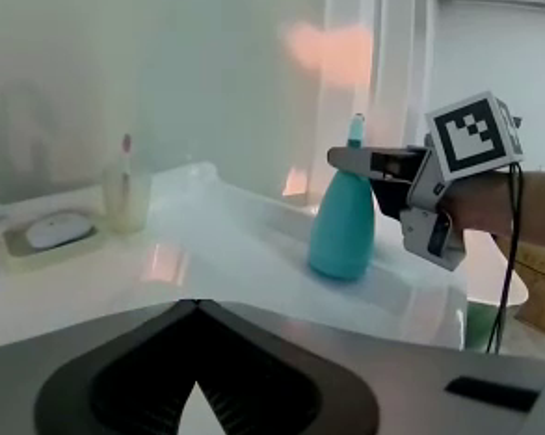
### camera to the bottle @ (341, 220) distance pls
No need to be exact.
I'd say 0.35 m.

### Quick one: depth of pixel (253, 216)? No need to be exact.
It's 0.50 m away.

### Which is nearer in depth, pixel (322, 12) or pixel (6, 88)?
It looks like pixel (6, 88) is nearer.

### Find the distance between pixel (77, 39) and the camera. No need to be exact.
I'd estimate 0.36 m.

### Say whether pixel (419, 41) is located less than 4.8 m from the camera that shot this.
yep

